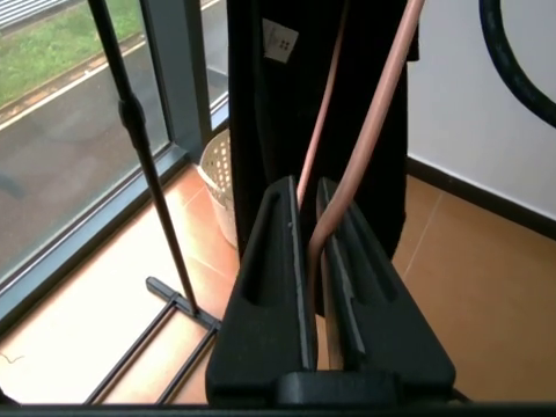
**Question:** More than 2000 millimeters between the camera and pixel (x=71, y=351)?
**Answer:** no

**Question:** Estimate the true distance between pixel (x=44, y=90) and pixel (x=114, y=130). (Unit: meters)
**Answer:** 0.301 meters

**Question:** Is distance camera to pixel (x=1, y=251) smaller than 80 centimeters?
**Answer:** no

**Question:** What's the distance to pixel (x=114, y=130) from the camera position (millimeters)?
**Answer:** 1355 millimeters

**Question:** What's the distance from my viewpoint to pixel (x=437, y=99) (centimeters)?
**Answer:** 135.6 centimeters

